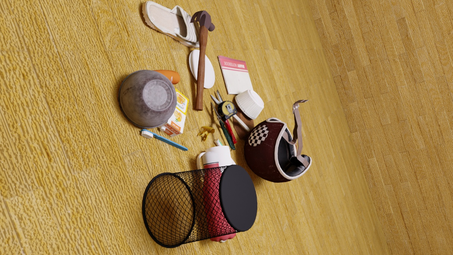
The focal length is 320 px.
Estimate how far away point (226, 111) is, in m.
1.085
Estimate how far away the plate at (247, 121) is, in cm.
122.2
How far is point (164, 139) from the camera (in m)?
0.843
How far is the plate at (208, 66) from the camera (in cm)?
108.4
